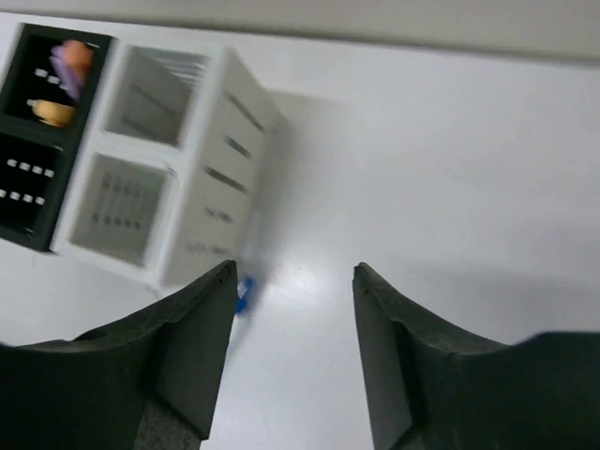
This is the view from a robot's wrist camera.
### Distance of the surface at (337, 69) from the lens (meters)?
0.388 meters

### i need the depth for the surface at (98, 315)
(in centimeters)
41.9 centimeters

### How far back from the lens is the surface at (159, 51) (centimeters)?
28.9 centimeters

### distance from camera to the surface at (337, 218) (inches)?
14.5 inches

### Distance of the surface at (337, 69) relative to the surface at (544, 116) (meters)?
0.203 meters

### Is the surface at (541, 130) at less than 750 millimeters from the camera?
yes

